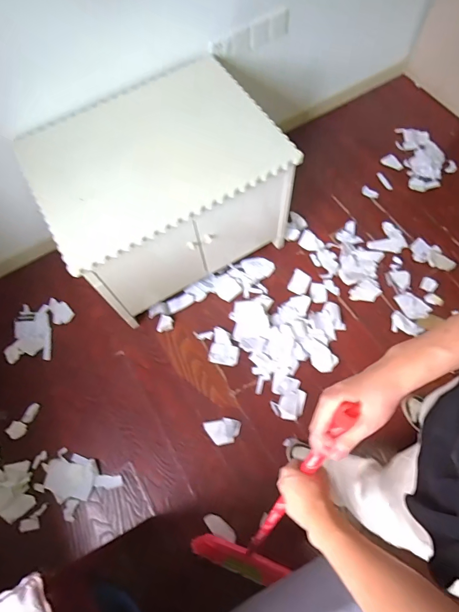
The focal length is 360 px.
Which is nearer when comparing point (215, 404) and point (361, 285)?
point (215, 404)

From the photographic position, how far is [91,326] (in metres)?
1.543

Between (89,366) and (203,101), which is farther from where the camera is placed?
(89,366)

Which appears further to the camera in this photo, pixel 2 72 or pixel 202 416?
pixel 2 72

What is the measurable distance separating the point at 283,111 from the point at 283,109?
0.015m

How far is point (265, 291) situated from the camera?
5.008 feet

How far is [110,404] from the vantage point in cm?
139.9

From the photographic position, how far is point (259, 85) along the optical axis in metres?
1.573

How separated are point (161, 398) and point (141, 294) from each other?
40.9 cm

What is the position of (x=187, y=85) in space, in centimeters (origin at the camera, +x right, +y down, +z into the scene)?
(-15.0, -77.9, 128.0)

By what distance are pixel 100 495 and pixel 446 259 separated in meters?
1.667

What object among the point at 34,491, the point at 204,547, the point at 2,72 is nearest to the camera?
the point at 204,547

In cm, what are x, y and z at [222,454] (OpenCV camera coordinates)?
(-2.6, 53.6, 130.4)

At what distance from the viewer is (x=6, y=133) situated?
1.836 meters

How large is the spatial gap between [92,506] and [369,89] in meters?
2.269

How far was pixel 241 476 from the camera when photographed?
1.275 m

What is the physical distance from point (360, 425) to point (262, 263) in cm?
119.2

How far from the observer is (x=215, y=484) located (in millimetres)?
1267

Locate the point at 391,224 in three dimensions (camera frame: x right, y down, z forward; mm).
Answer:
(725, -364, 1619)

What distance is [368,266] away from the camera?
1548mm

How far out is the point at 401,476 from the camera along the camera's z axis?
21.33 inches

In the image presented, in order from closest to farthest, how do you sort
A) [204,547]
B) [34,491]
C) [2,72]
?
[204,547] < [34,491] < [2,72]

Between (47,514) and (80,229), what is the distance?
0.995m
